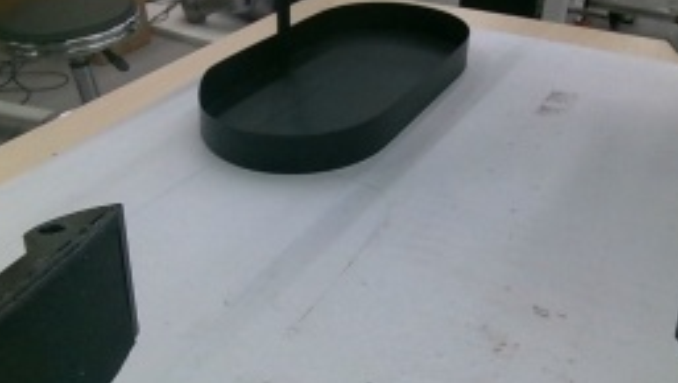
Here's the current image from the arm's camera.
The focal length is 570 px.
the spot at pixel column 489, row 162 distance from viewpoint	15.5 in
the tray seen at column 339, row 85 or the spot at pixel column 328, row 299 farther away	the tray seen at column 339, row 85
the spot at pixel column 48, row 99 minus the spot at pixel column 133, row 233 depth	65.4 in
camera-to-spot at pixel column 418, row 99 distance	17.3 in
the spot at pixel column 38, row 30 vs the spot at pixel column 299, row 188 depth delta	32.6 in
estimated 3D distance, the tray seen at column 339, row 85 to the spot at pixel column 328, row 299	9.9 in
